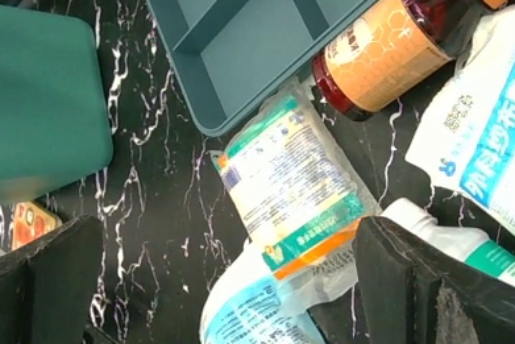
* **the bottle at x=420, y=25 ahead of fingertips along the approach axis (centimeters):** 10.5
* **the bottle at x=420, y=25 offset from gripper (L/R) (centimeters; positive means right):** 8.1
